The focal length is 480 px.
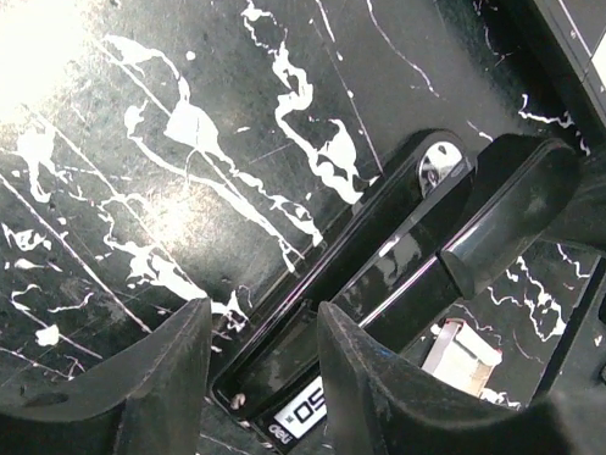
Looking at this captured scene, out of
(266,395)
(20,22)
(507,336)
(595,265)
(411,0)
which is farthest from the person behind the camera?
(595,265)

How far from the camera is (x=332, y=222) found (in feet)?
0.636

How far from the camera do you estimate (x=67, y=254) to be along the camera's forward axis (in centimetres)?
14.0

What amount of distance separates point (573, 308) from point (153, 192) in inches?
10.60

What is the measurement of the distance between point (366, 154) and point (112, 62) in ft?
0.338

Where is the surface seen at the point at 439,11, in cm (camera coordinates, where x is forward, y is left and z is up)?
(21.5, -5.9, 9.3)

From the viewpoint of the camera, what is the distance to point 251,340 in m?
0.173

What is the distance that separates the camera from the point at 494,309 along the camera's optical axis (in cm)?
25.8

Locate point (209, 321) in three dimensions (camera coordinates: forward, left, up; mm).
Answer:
(134, 27, -27)

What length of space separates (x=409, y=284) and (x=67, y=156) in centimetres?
11.2

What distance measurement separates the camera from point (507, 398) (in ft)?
0.901

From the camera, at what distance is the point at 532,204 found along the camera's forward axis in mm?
163

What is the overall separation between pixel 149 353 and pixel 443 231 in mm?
105

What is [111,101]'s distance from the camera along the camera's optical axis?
0.144m

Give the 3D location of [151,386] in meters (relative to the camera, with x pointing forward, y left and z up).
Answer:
(0.078, 0.026, -0.027)

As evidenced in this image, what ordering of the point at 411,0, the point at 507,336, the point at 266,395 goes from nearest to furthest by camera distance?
1. the point at 266,395
2. the point at 411,0
3. the point at 507,336

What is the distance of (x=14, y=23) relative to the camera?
0.421ft

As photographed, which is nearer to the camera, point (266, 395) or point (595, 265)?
point (266, 395)

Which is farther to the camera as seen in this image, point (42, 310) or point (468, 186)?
point (468, 186)

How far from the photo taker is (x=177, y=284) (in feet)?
0.526

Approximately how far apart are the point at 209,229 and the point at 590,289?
0.863 ft

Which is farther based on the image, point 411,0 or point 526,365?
point 526,365

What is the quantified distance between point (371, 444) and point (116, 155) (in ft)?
0.380
